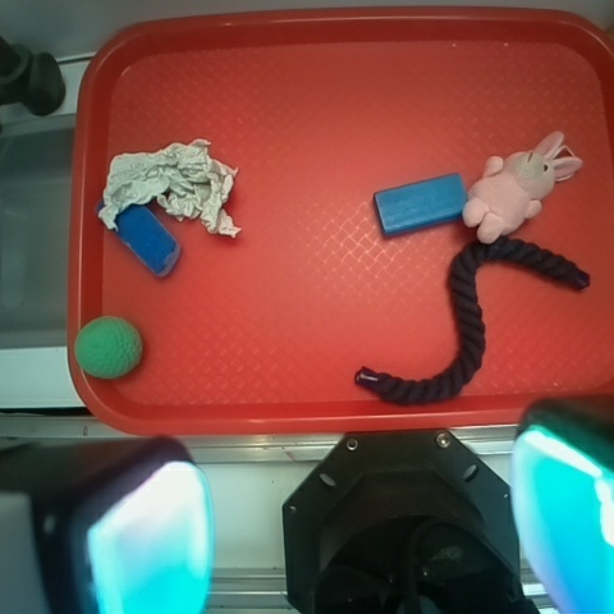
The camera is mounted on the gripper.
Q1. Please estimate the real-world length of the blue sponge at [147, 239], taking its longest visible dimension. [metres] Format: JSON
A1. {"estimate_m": 0.06}

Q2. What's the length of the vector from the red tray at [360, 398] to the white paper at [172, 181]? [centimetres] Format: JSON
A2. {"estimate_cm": 22}

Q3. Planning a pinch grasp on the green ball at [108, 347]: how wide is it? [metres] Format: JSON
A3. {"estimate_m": 0.05}

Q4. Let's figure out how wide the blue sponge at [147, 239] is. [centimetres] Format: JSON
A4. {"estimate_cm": 3}

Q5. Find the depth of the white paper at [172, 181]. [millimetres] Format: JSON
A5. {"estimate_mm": 312}

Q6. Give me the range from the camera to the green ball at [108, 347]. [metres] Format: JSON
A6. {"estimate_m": 0.29}

